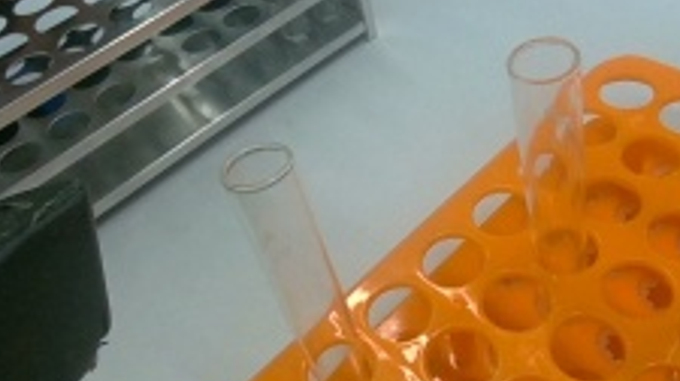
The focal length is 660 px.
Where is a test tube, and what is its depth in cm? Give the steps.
Position in the image: (542, 65)
Endpoints: (521, 156), (581, 152)
Apparent size = √((581 - 521)² + (156 - 152)²) = 60 px
Actual size ≈ 1.3 cm
Distance = focal length × actual size / apparent size = 660 × 1.3 / 60 = 14.3 cm
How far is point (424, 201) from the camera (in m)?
0.27
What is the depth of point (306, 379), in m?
0.17
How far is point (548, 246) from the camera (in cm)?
17.7
